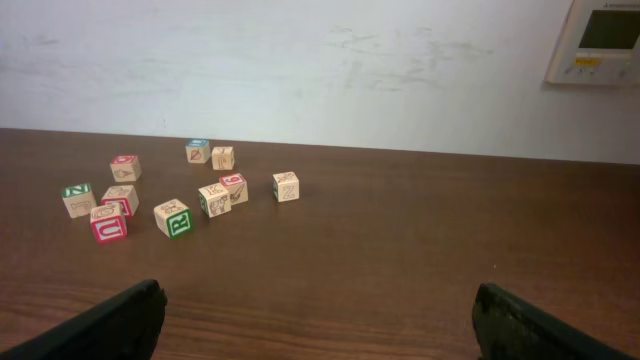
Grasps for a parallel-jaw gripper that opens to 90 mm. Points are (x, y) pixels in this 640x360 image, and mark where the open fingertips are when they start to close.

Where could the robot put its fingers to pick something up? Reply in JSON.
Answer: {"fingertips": [[84, 235], [136, 221]]}

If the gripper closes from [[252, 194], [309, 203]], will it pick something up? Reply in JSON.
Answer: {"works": false, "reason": "slips"}

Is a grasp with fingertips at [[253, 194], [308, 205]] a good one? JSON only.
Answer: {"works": false, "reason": "slips"}

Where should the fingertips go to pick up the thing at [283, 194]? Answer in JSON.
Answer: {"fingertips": [[267, 195], [302, 188]]}

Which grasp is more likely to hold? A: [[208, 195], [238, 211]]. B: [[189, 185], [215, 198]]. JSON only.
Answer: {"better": "A", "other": "finger_hits_object"}

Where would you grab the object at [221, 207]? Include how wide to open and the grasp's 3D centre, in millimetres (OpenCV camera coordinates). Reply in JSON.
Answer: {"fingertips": [[201, 218], [253, 191]], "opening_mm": 88, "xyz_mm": [-119, 35, 439]}

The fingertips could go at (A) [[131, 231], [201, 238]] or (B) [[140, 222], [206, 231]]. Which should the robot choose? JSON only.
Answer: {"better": "B", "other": "slips"}

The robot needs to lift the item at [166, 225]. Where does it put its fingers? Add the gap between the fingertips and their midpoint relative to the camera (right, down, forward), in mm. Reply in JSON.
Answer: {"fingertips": [[149, 228], [200, 219]], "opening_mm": 59, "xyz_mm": [-174, 56, 398]}

